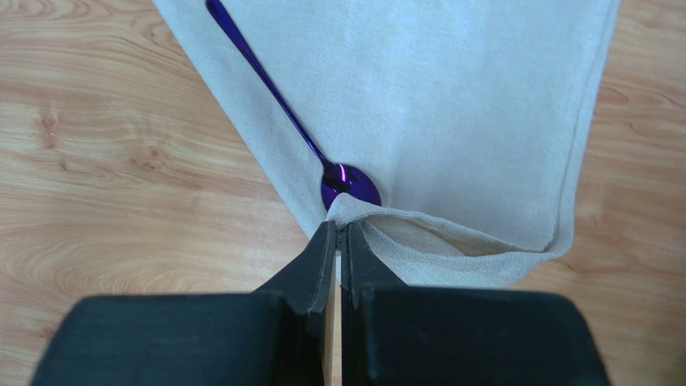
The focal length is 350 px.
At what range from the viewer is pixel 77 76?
0.275m

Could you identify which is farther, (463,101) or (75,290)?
(75,290)

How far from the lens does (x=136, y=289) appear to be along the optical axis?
282mm

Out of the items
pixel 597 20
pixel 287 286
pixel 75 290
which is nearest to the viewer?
pixel 287 286

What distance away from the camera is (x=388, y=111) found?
0.263 metres

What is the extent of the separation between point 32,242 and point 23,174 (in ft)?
0.186

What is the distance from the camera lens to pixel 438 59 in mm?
259

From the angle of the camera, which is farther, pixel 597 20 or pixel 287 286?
pixel 597 20

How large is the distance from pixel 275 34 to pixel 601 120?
0.249 metres

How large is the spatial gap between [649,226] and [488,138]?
13.4cm

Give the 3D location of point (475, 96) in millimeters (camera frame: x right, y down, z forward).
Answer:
(98, -71, 259)

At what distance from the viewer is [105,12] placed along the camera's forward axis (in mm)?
271

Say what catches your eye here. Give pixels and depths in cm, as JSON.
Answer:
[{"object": "slim dark-purple spoon", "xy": [282, 98], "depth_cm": 26.5}, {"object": "light wooden table", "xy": [91, 160], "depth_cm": 27.8}, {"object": "plain beige woven napkin", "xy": [452, 103], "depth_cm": 26.0}]

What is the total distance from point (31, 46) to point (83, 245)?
16.5 cm

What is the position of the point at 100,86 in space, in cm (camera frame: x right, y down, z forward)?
(-19.3, -8.5, 27.4)

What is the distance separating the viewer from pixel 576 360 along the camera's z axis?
3.1 cm

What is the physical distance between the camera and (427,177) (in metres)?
0.264

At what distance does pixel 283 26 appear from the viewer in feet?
0.865
